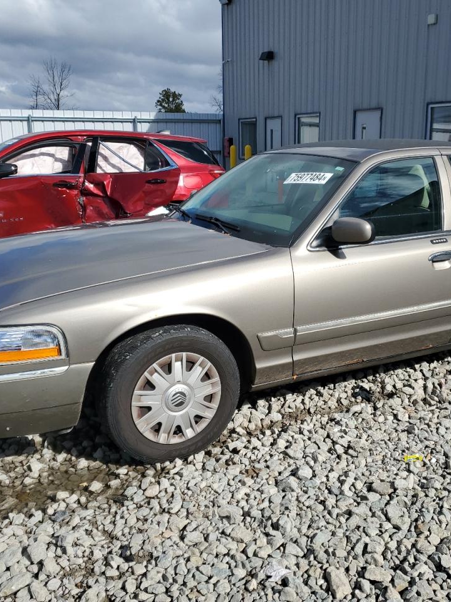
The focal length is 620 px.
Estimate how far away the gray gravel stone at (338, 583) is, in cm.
237.3
